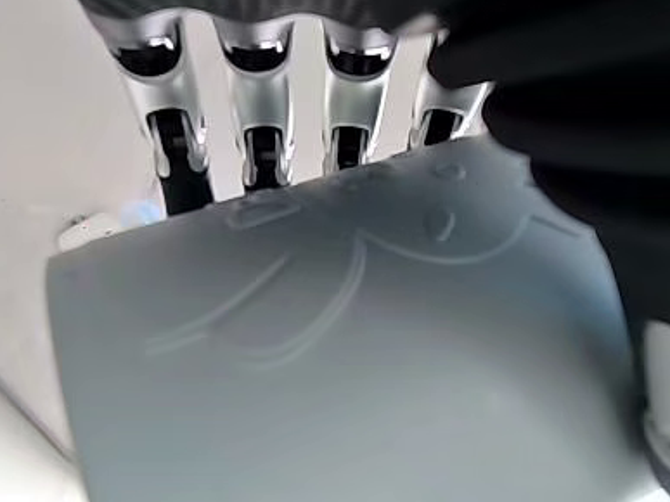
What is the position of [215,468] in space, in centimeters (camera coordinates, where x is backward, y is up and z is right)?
(-8.4, -3.4, -1.9)

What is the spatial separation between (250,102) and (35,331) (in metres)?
0.591

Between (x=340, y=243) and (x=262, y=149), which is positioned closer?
(x=340, y=243)

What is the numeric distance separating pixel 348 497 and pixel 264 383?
23 mm

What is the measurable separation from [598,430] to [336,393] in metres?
0.048

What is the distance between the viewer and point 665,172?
0.062 metres

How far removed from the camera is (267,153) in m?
0.164

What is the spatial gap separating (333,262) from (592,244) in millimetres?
49

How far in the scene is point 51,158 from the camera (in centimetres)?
64.1

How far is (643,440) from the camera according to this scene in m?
0.096

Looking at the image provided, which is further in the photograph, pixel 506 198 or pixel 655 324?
pixel 506 198

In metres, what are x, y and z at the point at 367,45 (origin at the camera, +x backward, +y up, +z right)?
(-0.122, 0.045, 0.007)

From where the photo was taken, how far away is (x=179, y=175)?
0.465ft

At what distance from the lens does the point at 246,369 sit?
88 millimetres

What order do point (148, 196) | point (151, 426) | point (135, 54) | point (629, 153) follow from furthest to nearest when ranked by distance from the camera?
point (148, 196) > point (135, 54) > point (151, 426) > point (629, 153)

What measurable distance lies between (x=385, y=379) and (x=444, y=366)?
0.010 m

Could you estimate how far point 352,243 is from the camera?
0.099 metres

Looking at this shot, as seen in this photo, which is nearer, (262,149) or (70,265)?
(70,265)

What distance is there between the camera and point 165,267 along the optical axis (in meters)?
0.098

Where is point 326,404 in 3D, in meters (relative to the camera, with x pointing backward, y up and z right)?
(-0.088, -0.025, -0.001)

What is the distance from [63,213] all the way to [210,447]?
638 mm

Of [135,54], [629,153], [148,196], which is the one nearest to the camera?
[629,153]

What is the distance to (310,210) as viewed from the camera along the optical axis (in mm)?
106
